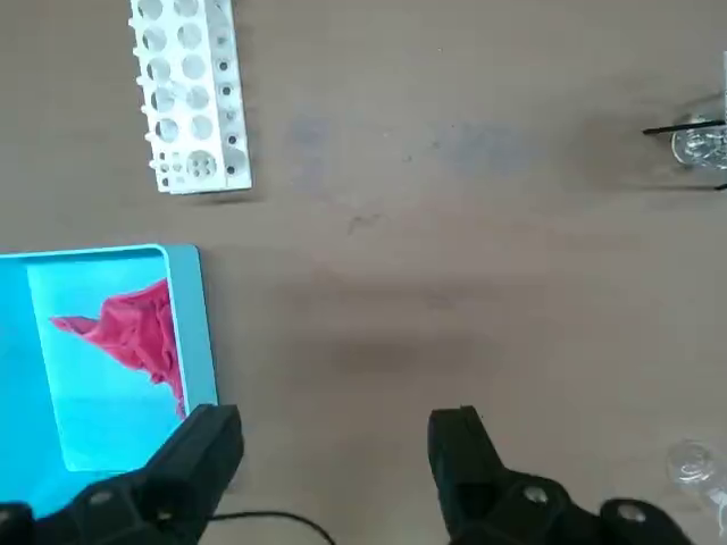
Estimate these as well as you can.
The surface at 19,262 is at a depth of 54.4 cm.
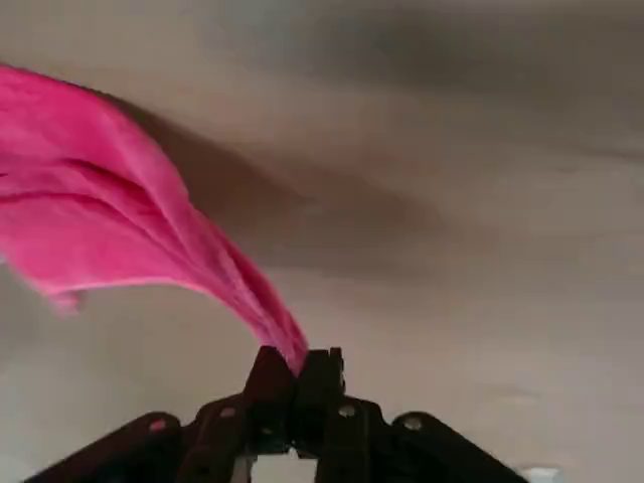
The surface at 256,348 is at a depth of 33.8 cm.
